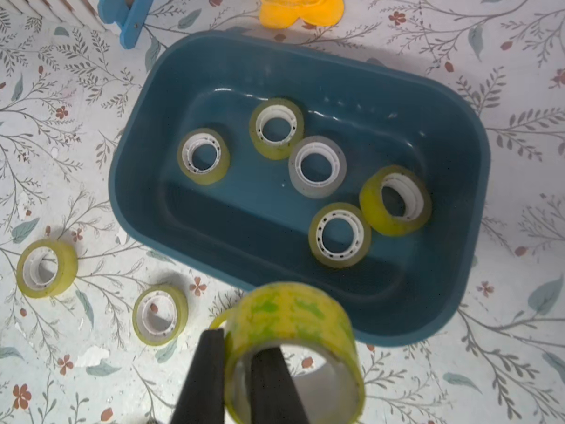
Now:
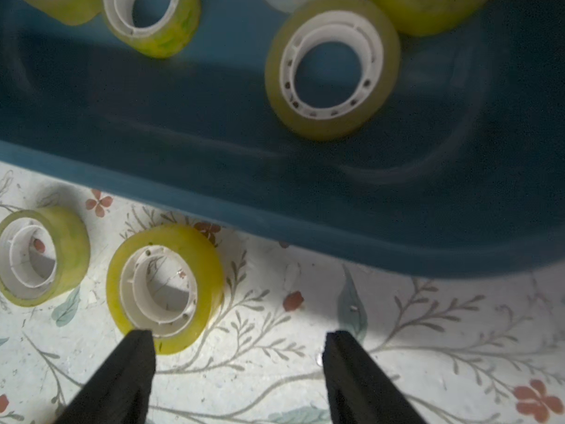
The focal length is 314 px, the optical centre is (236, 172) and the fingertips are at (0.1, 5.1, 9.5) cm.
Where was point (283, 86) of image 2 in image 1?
[317, 239]
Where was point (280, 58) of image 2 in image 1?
[317, 225]
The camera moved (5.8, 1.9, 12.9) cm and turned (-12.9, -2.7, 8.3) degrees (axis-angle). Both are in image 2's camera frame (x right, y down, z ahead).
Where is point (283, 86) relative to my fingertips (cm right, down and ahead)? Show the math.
In image 1: (317, 239)
Lens distortion: small, but non-square pixels can throw off triangulation
Depth by eye ~ 11.7 cm
Right of the camera ~ 1.7 cm
Down from the camera ~ -3.0 cm
Offset = (right, down, depth) - fingertips = (1.7, -3.0, 11.7) - (0.1, 5.1, 9.5) = (1.6, -8.1, 2.2) cm
If I closed now, would that point be between the fingertips? no
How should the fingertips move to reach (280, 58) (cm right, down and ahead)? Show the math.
In image 1: (317, 225)
Lens distortion: small, but non-square pixels can throw off triangulation
Depth by eye ~ 11.6 cm
Right of the camera ~ 1.6 cm
Down from the camera ~ -3.9 cm
Offset = (right, down, depth) - fingertips = (1.6, -3.9, 11.6) - (0.1, 5.1, 9.5) = (1.5, -9.0, 2.1) cm
If I closed now, would that point be between the fingertips? no
